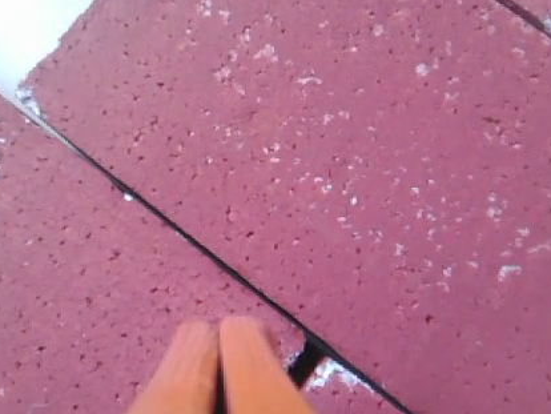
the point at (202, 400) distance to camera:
87 mm
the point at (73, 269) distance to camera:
199 mm
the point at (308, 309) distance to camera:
199 mm
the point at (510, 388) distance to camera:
197 mm
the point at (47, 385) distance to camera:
194 mm
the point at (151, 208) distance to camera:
204 mm
